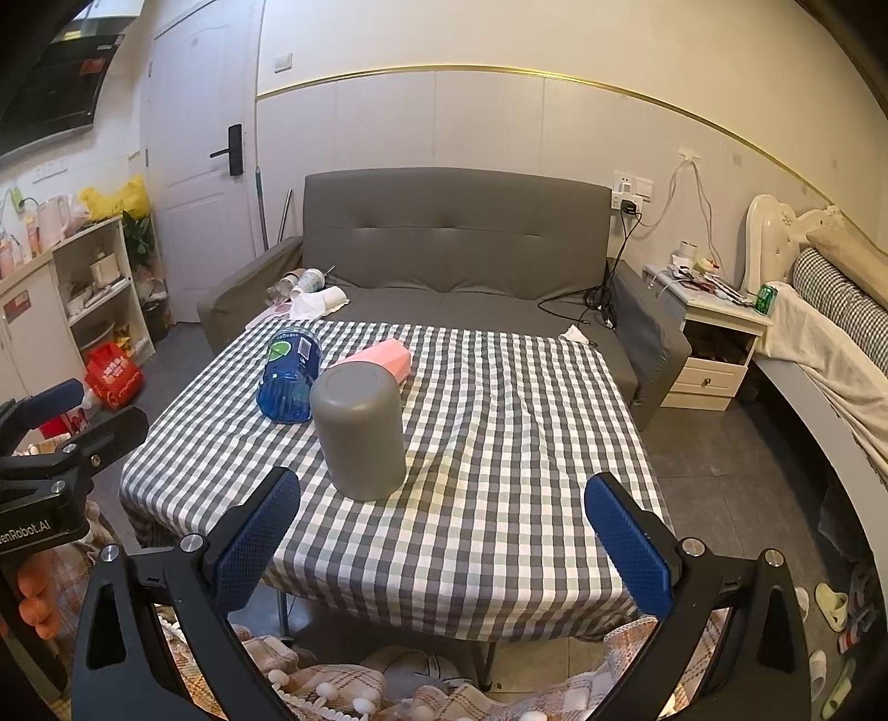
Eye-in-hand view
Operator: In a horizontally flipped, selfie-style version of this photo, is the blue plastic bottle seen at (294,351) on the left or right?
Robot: right
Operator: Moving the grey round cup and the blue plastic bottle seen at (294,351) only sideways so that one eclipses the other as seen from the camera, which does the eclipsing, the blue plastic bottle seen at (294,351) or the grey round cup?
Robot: the grey round cup
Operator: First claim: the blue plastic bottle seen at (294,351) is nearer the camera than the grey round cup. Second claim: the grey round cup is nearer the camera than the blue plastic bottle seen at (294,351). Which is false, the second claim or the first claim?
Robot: the first claim
